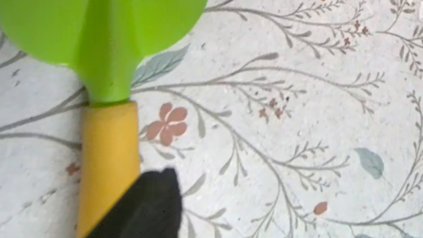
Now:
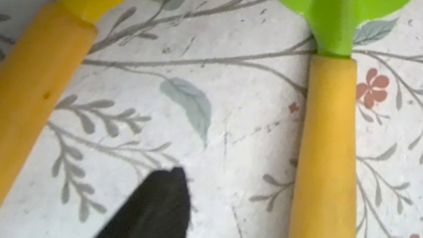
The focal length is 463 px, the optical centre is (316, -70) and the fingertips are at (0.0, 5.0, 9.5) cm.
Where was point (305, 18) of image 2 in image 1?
[72, 68]
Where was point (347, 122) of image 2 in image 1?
[129, 170]
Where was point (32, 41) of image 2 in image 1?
out of view
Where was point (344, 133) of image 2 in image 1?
[123, 183]
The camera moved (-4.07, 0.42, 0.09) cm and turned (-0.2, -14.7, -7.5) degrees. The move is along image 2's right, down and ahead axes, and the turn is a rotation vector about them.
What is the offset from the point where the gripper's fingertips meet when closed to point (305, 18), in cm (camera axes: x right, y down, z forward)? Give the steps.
In image 1: (72, 68)
Lens distortion: small
Without the rotation = (72, 68) rotated by (0.2, 14.7, 7.5) degrees = (194, 31)
Shift in x = 194 − 305 = -111 px
Pixels from centre = 194 − 316 = -122 px
Depth = (focal length × move right − pixels from centre × move ahead) / shift = (463 × (-4.07) − (-122) × 0.09) / (-111) = (-1884.41 − (-10.98)) / (-111) = -1873.43 / (-111) = 16.9 cm
Right of the camera ≈ -0.4 cm
Down from the camera ≈ 3.0 cm
From the fingertips = (right, down, depth) − fingertips = (-0.4, 3.0, 16.9) − (0.0, 5.0, 9.5) = (-0.4, -2.0, 7.4) cm
Between the fingers? no
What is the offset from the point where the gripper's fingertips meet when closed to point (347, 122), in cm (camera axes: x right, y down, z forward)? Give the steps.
In image 1: (129, 170)
Lens distortion: small
Without the rotation = (129, 170) rotated by (0.2, 14.7, 7.5) degrees = (230, 134)
Shift in x = 230 − 347 = -117 px
Pixels from centre = 230 − 316 = -86 px
Depth = (focal length × move right − pixels from centre × move ahead) / shift = (463 × (-4.07) − (-86) × 0.09) / (-117) = (-1884.41 − (-7.74)) / (-117) = -1876.67 / (-117) = 16.0 cm
Right of the camera ≈ 1.1 cm
Down from the camera ≈ 6.2 cm
From the fingertips = (right, down, depth) − fingertips = (1.1, 6.2, 16.0) − (0.0, 5.0, 9.5) = (1.1, 1.2, 6.5) cm
Between the fingers? no
